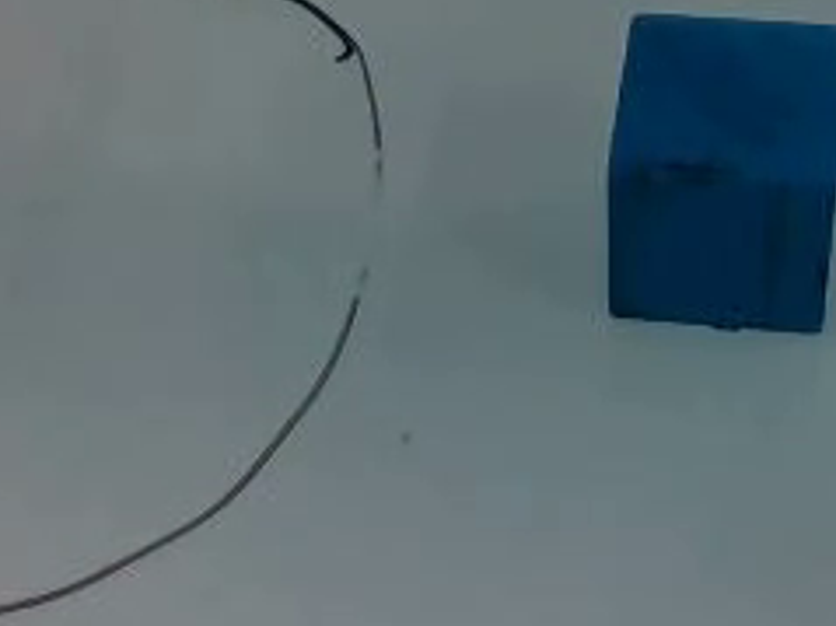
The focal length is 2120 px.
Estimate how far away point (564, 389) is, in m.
0.472
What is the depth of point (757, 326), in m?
0.482
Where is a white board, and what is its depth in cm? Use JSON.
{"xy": [40, 232], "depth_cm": 50.7}
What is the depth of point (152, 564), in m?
0.444
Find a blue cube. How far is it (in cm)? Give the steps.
Position in the image: (732, 106)
Edge pixels: (713, 323), (735, 19)
Span in pixels = sqrt((735 - 713)^2 + (323 - 19)^2) = 305 px
Real span: about 6.8 cm
Distance = focal length * real span / span in pixels = 2120 * 6.8 / 305 = 47.3 cm
